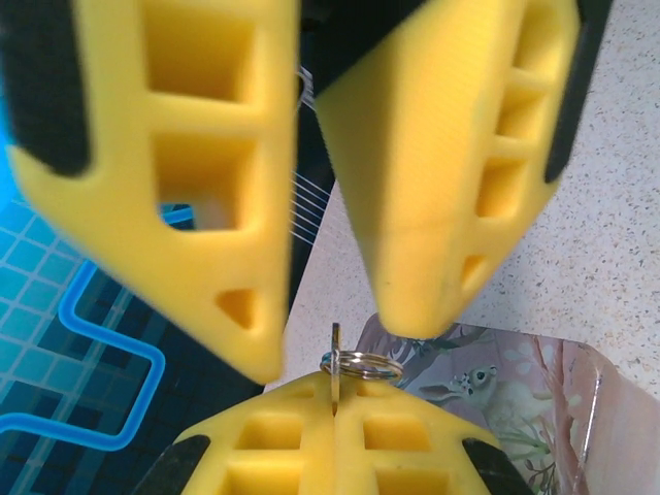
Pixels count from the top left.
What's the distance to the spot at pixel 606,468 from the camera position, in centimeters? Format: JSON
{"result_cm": 16.5}

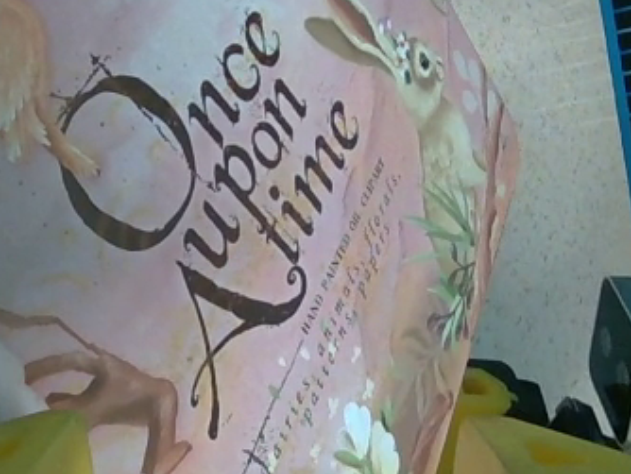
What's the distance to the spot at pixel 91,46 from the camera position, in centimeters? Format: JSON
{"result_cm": 10.9}

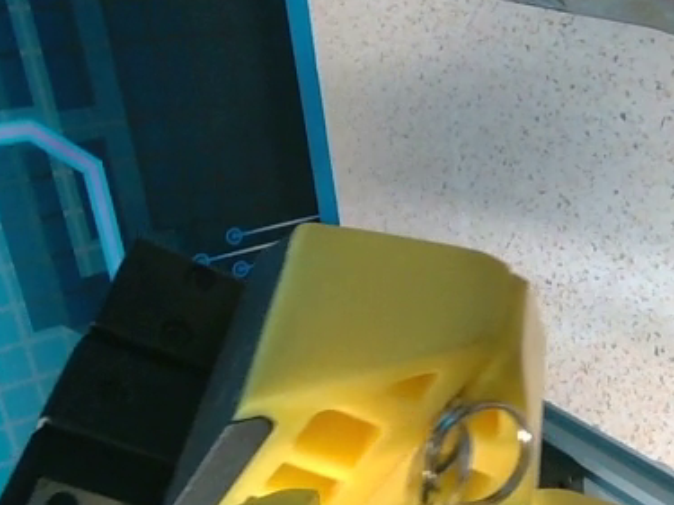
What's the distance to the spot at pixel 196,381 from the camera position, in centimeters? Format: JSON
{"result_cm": 15.8}

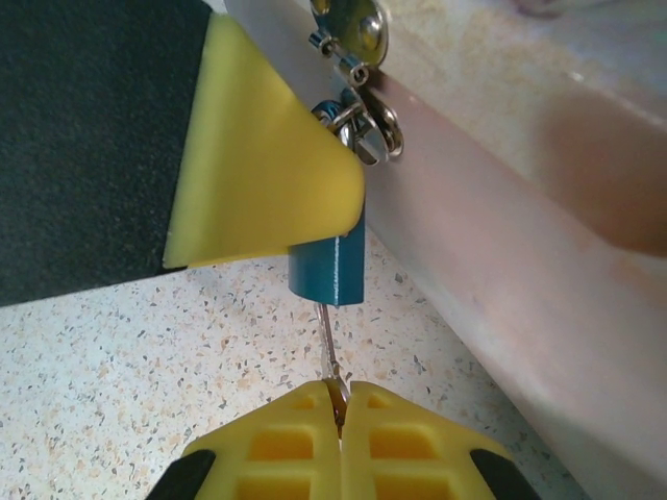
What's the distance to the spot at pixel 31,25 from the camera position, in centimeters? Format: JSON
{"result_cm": 4.4}

